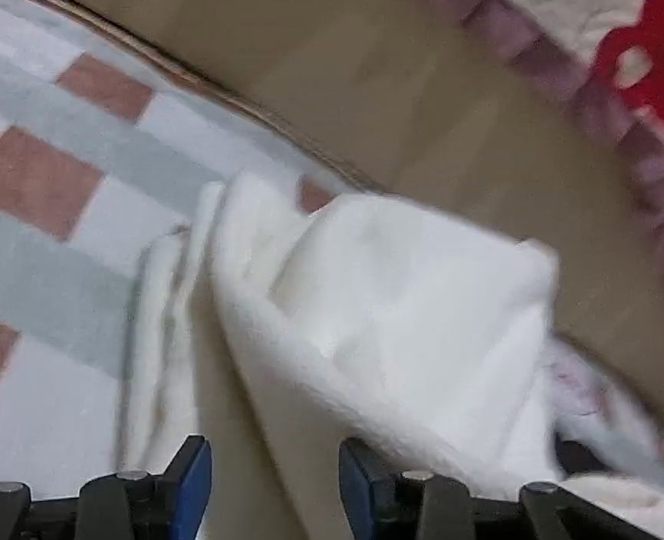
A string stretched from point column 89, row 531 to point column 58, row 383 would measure 15 centimetres.
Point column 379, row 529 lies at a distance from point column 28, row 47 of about 37 centimetres.
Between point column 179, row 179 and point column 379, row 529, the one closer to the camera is point column 379, row 529.
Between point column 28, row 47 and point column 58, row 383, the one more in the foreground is point column 58, row 383.
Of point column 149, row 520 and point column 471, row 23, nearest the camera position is point column 149, row 520.
